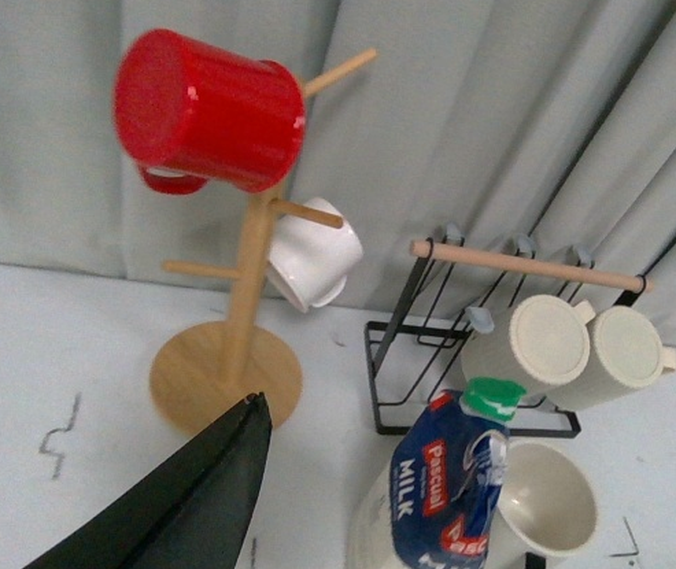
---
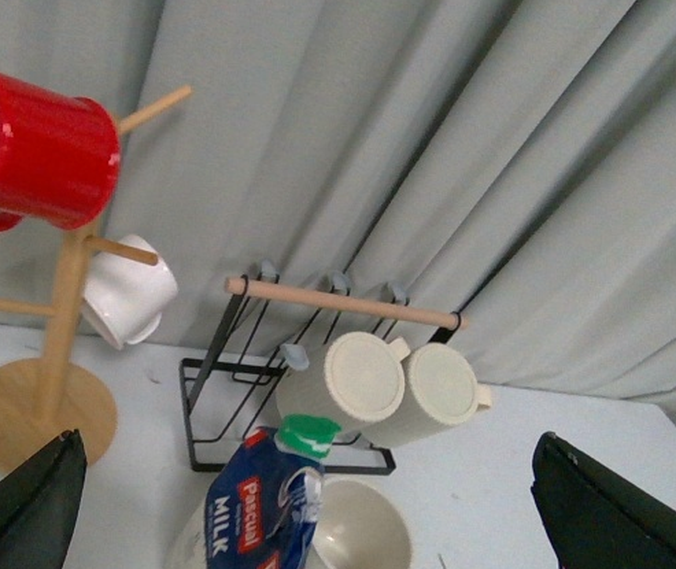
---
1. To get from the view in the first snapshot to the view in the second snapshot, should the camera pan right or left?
Right
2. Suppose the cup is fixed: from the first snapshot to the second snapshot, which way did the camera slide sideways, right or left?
Right
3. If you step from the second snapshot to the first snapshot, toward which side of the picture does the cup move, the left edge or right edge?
Right edge
